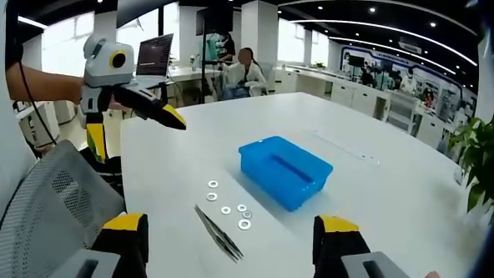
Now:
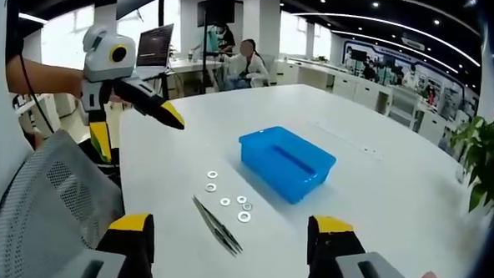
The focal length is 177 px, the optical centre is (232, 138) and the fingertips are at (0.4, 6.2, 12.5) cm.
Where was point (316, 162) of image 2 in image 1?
[314, 170]
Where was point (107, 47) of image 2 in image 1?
[107, 53]
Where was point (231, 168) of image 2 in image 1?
[231, 177]
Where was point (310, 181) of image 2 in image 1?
[308, 189]
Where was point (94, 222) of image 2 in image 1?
[96, 228]
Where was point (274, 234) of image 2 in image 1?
[274, 240]
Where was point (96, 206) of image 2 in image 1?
[97, 212]
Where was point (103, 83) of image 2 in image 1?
[103, 89]
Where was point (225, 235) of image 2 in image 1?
[226, 242]
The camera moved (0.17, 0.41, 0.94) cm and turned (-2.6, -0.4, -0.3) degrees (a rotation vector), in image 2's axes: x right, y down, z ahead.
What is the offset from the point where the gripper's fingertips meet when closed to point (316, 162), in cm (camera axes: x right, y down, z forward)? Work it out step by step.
Match in image 1: (314, 170)
Lens distortion: small
Without the rotation = (314, 170) rotated by (2.6, 0.4, 0.3) degrees = (315, 162)
Parallax in x = 315 - 316 = -1 px, too small to triangulate
Estimated depth ≈ 33.4 cm
Right of the camera ≈ 17.4 cm
Down from the camera ≈ 4.9 cm
Offset = (right, down, depth) - fingertips = (17.4, 4.9, 33.4) - (0.4, 6.2, 12.5) = (17.0, -1.3, 20.9) cm
Would closing now pinch that exact spot? no
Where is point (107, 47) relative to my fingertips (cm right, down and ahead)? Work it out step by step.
Match in image 1: (107, 53)
Lens distortion: too large to triangulate
Estimated depth ≈ 16.9 cm
Right of the camera ≈ -16.7 cm
Down from the camera ≈ -12.2 cm
Offset = (right, down, depth) - fingertips = (-16.7, -12.2, 16.9) - (0.4, 6.2, 12.5) = (-17.1, -18.4, 4.4) cm
Would closing now pinch that exact spot? no
